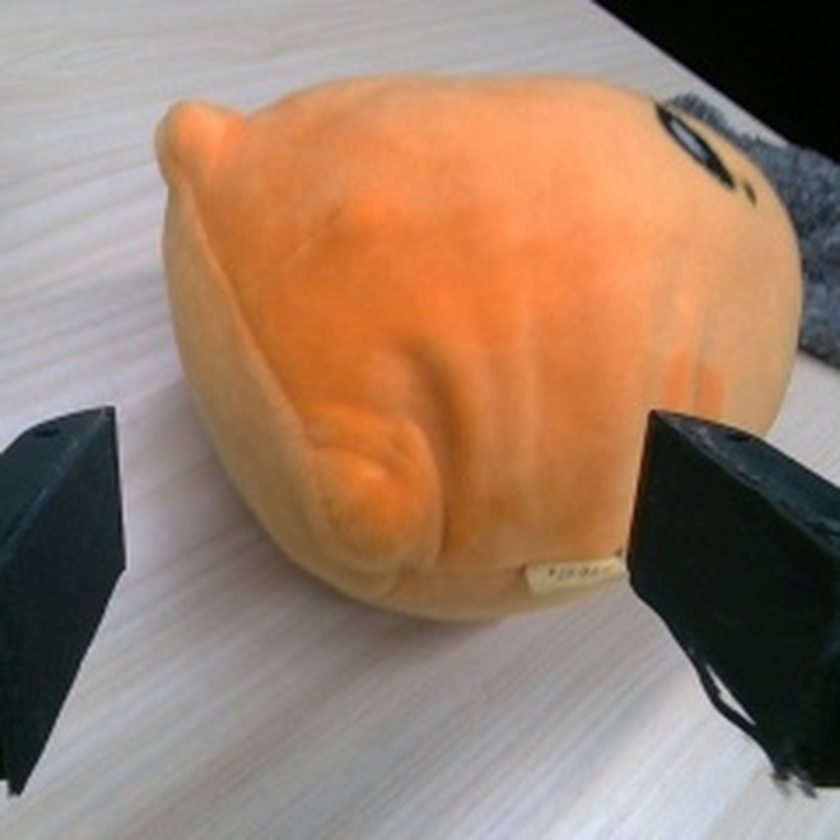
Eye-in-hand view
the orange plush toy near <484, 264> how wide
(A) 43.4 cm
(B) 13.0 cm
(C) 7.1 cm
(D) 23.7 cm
(B) 13.0 cm
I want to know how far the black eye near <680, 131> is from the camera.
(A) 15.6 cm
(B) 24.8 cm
(A) 15.6 cm
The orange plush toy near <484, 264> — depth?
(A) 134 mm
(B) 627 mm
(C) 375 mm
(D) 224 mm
(A) 134 mm
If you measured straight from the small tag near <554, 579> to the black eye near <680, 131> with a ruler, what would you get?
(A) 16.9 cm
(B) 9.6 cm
(B) 9.6 cm
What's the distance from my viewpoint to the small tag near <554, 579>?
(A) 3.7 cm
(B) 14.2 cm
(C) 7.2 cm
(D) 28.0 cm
(B) 14.2 cm
